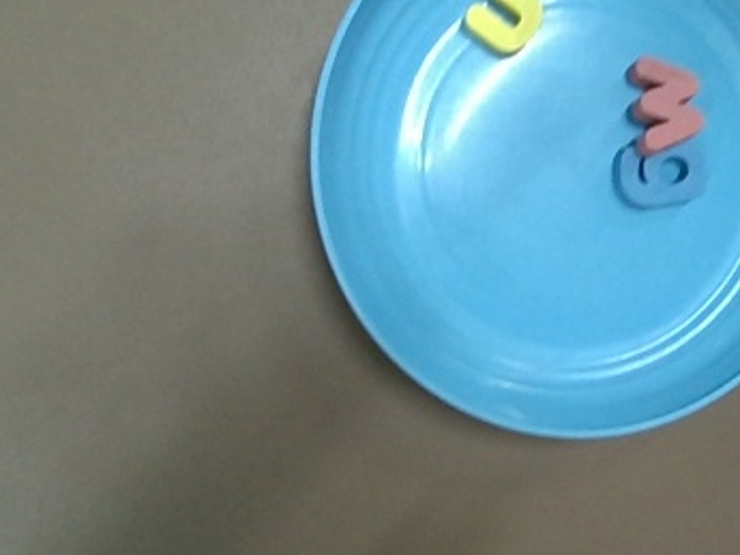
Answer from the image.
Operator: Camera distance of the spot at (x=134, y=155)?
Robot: Around 30 centimetres.
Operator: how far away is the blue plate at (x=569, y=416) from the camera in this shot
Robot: Around 30 centimetres.
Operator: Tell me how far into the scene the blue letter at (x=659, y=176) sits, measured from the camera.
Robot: Around 31 centimetres.
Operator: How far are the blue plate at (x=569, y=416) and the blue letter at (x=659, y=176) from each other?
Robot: Around 10 centimetres.
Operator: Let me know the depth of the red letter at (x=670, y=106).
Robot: Around 30 centimetres.
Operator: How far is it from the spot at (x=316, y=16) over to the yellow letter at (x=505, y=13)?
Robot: Around 7 centimetres.
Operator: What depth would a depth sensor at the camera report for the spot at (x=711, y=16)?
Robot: Around 30 centimetres.
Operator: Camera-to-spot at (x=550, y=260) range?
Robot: Around 31 centimetres.
